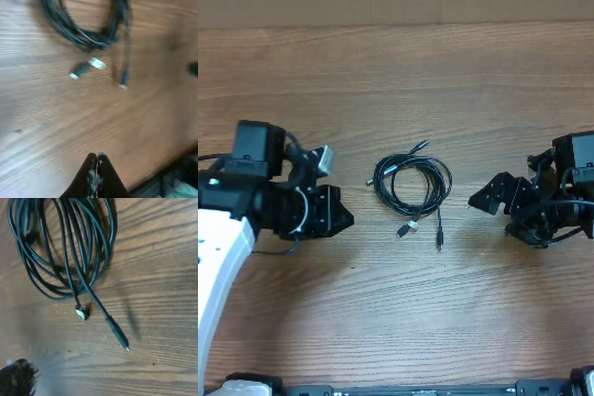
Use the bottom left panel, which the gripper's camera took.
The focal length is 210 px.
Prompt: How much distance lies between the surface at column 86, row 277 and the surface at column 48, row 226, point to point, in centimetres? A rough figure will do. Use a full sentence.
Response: The distance separating the surface at column 86, row 277 and the surface at column 48, row 226 is roughly 9 cm.

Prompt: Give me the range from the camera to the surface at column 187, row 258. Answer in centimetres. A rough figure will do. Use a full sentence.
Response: Looking through the camera, the surface at column 187, row 258 is about 14 cm away.

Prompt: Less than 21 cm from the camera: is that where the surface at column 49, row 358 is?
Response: nope

